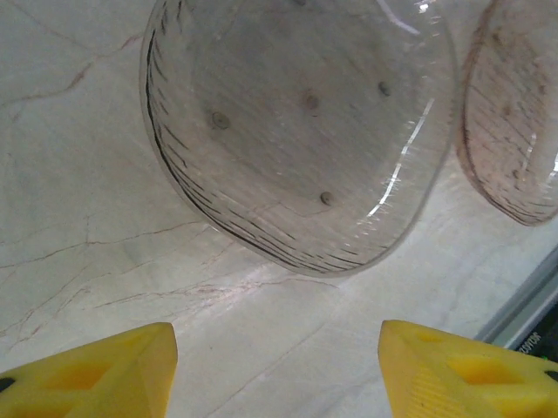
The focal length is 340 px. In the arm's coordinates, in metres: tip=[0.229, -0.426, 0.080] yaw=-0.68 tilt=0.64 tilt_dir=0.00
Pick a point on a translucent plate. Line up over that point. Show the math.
Translucent plate: pixel (299, 115)
Where the gripper would land: (207, 286)
Gap right in the image ≈ 0.043 m
Gap up in the image ≈ 0.074 m
Image right, in the arm's axes = (cos(yaw), sin(yaw)) = (cos(-0.68), sin(-0.68)) = (0.778, -0.629)
Image up, in the arm's axes = (-sin(yaw), cos(yaw)) = (0.629, 0.778)
Move = gap right × image right + gap up × image up = 0.043 × (0.778, -0.629) + 0.074 × (0.629, 0.778) = (0.080, 0.031) m
Goal = tip + move = (0.229, -0.426) + (0.080, 0.031) = (0.309, -0.395) m
Distance to move = √(0.080² + 0.031²) = 0.086 m
Lined up before the move (within 0.02 m)? 0.086 ≥ 0.02, so no
